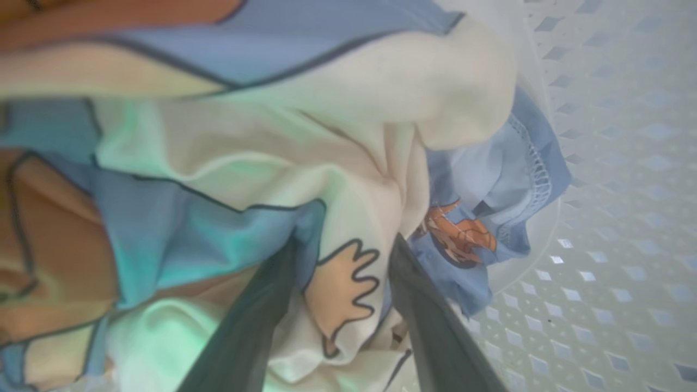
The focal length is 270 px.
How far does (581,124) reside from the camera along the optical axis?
0.383ft

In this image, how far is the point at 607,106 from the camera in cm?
10.4

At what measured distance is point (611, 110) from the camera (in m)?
0.104

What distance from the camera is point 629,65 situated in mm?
91

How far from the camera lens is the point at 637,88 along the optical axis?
92 mm
